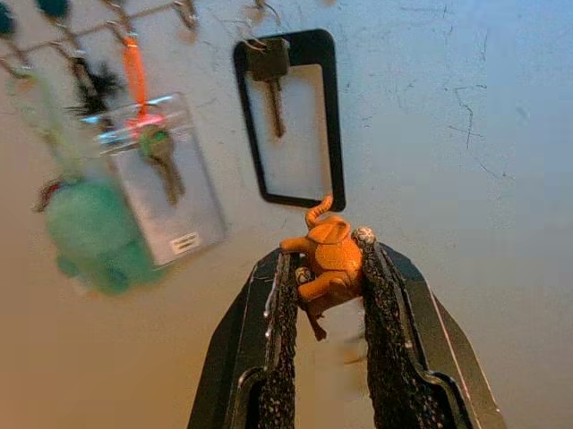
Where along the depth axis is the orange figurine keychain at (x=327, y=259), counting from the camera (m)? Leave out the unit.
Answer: 0.102
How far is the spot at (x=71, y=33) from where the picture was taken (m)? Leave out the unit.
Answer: 0.229
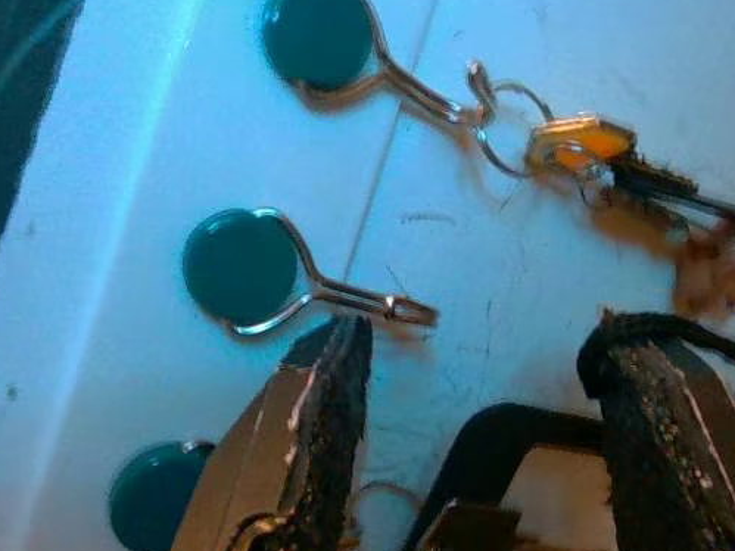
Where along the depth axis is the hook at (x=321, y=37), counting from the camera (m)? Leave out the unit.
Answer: 0.109
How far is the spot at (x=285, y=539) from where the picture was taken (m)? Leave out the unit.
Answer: 0.067
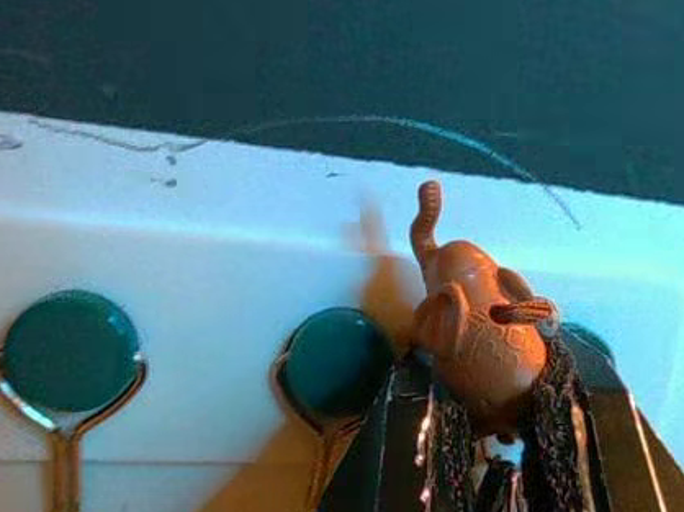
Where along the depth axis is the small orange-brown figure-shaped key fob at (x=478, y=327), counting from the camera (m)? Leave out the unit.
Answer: 0.087
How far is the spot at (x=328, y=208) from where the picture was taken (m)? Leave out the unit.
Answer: 0.114
